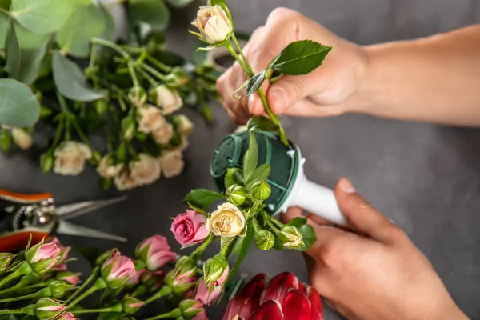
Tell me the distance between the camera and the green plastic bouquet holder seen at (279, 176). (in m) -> 0.533 m
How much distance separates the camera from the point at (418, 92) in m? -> 0.688 m
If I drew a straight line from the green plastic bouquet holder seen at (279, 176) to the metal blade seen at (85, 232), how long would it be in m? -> 0.215 m
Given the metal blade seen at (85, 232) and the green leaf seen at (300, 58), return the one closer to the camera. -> The green leaf
